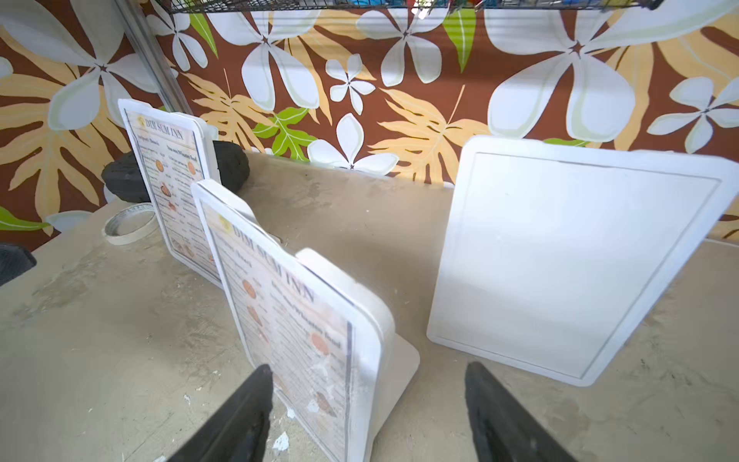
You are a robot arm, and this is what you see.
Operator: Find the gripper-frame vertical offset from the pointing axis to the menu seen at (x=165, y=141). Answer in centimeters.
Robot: It's 4.0 cm up in the gripper's frame.
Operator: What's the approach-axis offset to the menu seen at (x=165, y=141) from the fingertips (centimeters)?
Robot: 24.7 cm or so.
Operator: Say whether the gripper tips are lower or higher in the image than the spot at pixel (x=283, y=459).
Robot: In the image, the gripper tips appear higher than the spot at pixel (x=283, y=459).
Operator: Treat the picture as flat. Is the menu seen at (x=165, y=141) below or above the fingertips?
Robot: The menu seen at (x=165, y=141) appears above the fingertips in the picture.
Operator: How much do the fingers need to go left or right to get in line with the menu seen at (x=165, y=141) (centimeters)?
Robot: 23.8 cm left, more or less.
